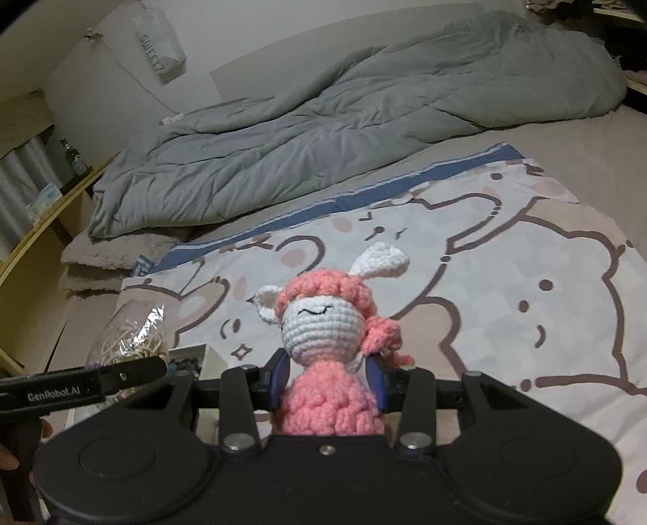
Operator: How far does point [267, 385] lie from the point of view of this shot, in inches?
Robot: approx. 3.9 inches
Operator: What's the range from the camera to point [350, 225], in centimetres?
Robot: approx. 50.9 centimetres
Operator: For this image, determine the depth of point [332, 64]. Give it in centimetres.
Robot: approx. 83.4 centimetres
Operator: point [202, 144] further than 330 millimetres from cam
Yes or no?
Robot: yes
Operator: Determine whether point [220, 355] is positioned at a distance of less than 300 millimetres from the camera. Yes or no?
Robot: no
